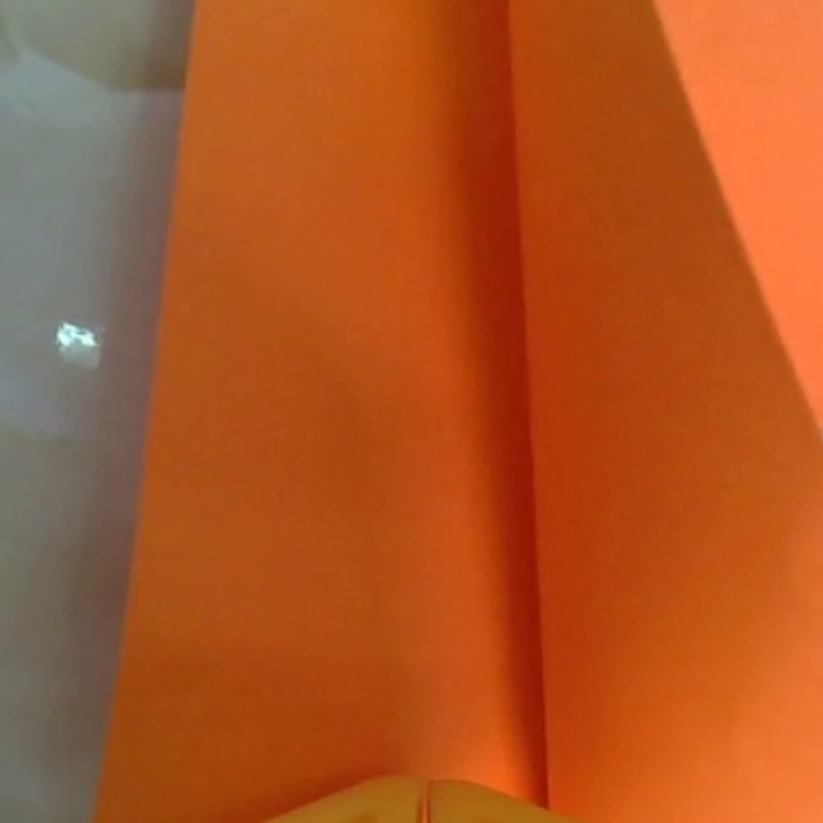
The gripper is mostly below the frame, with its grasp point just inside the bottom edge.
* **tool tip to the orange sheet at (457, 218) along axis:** 2.4 centimeters.
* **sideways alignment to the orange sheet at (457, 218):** Right: 0.3 centimeters.
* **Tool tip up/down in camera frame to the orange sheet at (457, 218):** Up.
